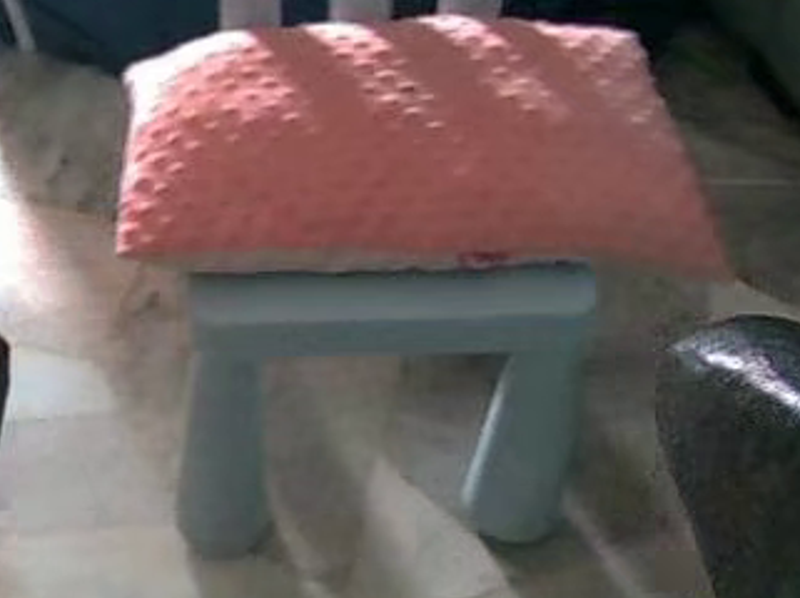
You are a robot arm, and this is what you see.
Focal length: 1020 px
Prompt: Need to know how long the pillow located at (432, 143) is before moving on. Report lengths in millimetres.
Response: Around 385 mm.

